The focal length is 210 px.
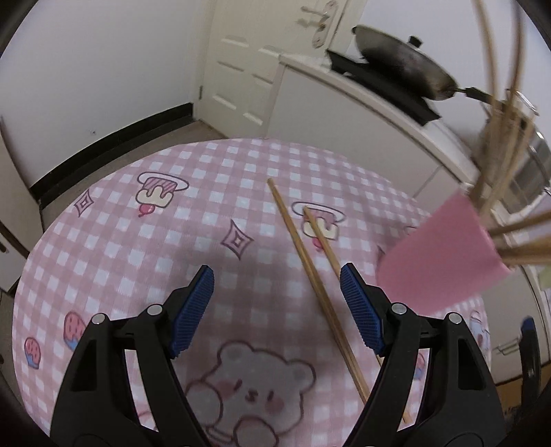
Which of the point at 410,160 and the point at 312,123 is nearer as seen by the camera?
the point at 410,160

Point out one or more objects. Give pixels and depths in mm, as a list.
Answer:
- pink cup (444, 254): 107 mm
- pink checked tablecloth (144, 240): 139 mm
- white door (261, 58): 889 mm

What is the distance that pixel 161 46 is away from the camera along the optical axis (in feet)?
2.780

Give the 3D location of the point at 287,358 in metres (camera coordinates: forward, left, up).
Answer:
(0.116, -0.007, -0.096)

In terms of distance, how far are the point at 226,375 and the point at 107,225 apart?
0.474ft

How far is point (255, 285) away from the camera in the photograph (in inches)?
5.65

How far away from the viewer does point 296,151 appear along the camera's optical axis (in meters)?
0.253

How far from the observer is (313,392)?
0.103m

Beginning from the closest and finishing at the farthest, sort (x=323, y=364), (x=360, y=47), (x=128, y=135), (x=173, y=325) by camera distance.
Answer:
(x=173, y=325)
(x=323, y=364)
(x=360, y=47)
(x=128, y=135)

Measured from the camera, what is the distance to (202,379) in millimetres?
94

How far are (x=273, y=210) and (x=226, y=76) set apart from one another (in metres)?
1.263

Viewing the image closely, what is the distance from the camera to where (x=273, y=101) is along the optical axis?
1.493ft

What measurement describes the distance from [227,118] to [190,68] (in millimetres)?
489

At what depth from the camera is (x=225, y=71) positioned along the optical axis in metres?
1.073

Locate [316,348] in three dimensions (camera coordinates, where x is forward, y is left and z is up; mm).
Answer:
(124, -27, -94)

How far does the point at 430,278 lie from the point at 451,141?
1.680 feet

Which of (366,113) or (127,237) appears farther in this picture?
(366,113)

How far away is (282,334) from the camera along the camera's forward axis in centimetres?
12.6
